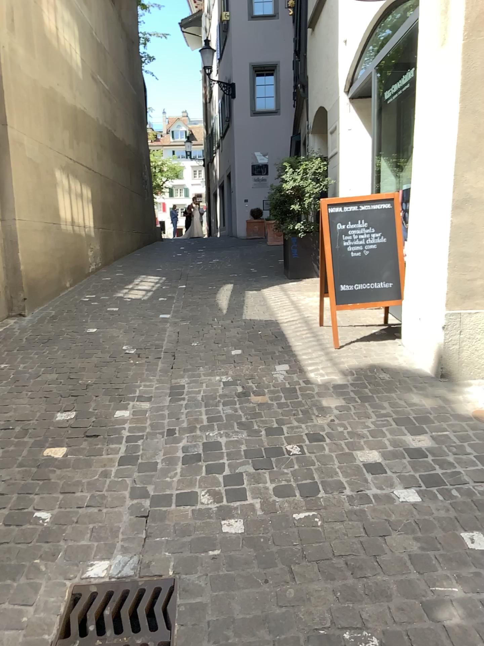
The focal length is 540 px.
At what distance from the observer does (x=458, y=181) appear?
3.39m

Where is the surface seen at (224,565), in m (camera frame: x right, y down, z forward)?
(-0.07, 0.91, 2.01)

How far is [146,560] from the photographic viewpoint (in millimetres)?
2053

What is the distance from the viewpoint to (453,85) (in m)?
3.31

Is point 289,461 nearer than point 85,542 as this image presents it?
No

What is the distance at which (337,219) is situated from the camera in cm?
486

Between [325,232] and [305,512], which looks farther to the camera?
[325,232]

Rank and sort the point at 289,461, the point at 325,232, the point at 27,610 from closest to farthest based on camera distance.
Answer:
the point at 27,610, the point at 289,461, the point at 325,232

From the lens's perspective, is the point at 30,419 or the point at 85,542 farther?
the point at 30,419

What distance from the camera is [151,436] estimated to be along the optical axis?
2.97 metres

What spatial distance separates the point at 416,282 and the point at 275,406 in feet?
4.30

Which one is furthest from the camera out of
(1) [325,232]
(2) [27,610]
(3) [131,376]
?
(1) [325,232]

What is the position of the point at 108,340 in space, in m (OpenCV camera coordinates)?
(-1.17, 0.17, 4.68)

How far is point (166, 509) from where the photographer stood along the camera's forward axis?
7.67 feet

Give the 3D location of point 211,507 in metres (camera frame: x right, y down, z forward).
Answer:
(-0.14, 0.81, 2.34)

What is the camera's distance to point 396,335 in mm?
4520

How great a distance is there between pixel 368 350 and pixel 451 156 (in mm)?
1533

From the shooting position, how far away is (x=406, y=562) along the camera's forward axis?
1.97 meters

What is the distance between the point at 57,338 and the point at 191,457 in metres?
2.45

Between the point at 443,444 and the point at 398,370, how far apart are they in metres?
1.01

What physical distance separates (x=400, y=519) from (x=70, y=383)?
2400 mm

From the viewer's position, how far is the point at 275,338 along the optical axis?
4.65 metres

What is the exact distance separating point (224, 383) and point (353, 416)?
37.9 inches
